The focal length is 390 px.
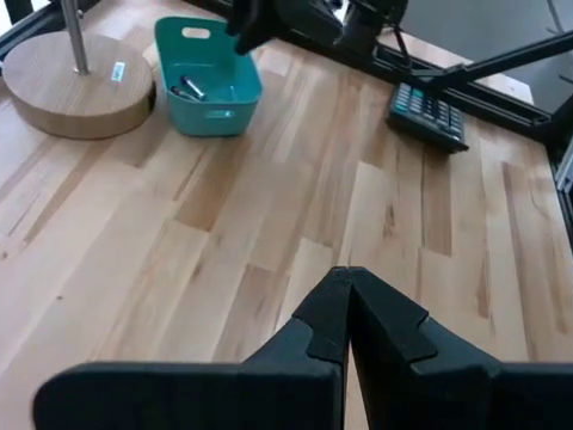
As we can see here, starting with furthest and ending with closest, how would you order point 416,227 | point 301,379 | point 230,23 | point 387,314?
point 416,227
point 230,23
point 387,314
point 301,379

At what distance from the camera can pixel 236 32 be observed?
1.325 ft

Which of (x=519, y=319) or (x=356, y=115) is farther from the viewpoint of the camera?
(x=356, y=115)

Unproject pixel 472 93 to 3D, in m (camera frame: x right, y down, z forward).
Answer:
(0.315, -0.206, 0.632)

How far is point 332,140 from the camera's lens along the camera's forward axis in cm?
50.8

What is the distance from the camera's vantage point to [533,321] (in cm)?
41.2

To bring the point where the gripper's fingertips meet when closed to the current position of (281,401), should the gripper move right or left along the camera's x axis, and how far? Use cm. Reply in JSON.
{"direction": "left", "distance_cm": 1.9}

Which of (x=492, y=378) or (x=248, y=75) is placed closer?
(x=492, y=378)

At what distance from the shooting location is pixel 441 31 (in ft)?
8.256

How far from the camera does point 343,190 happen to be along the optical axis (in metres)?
0.461

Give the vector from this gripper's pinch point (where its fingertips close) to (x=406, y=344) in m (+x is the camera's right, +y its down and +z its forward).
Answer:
(0.001, 0.001, -0.046)

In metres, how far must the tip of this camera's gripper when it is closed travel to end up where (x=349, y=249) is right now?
0.310

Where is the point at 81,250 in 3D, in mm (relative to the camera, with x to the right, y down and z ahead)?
(-178, 31, 350)

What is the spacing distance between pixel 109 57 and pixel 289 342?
477 millimetres

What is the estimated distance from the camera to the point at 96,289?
333 mm

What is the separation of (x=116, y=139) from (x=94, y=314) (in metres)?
0.195

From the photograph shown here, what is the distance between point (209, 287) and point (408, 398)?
31.2cm

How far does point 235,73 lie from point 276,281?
28.9 cm

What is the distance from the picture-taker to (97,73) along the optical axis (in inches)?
17.01

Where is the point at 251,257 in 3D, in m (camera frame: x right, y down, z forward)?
(-0.034, 0.042, 0.383)

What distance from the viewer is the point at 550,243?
492 mm

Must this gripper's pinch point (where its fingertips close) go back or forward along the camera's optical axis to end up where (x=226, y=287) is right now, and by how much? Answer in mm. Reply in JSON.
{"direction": "forward", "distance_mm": 251}

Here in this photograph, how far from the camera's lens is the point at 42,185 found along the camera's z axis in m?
0.378

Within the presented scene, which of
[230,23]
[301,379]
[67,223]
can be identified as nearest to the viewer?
[301,379]

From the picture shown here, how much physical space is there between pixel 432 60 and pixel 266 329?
1.927 ft

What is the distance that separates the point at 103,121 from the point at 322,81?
0.313 m

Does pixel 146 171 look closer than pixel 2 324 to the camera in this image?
No
